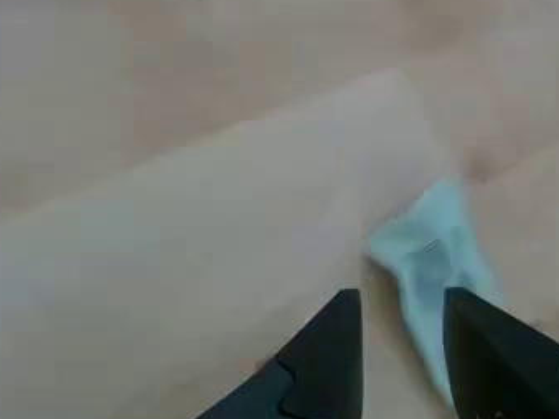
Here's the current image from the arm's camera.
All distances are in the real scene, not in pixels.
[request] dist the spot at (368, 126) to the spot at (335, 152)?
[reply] 1.5 cm
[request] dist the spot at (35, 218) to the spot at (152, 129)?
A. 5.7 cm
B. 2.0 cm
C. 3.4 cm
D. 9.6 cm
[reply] C
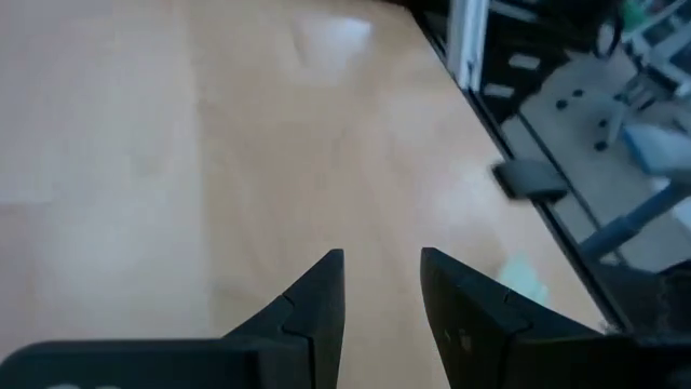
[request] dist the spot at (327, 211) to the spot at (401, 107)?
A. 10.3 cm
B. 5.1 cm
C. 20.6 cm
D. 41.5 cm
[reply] A
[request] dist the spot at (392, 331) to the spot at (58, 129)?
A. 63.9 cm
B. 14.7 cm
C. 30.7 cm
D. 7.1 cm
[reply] B
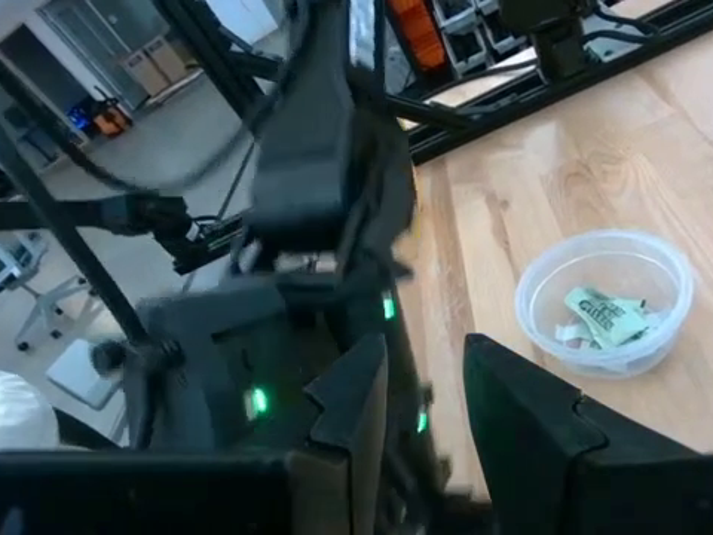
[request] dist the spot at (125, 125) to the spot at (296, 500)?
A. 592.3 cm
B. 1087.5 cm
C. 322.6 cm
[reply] A
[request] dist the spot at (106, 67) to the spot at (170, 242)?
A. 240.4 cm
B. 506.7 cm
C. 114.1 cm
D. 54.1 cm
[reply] B
